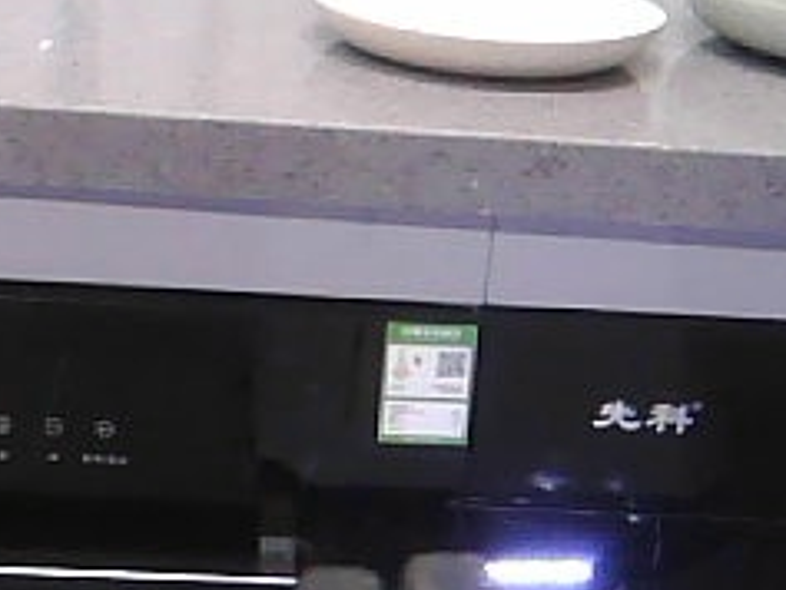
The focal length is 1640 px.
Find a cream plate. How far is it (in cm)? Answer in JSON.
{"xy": [485, 41], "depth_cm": 81.8}
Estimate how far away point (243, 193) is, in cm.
76.2
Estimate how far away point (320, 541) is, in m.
0.84
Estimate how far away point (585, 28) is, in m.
0.94
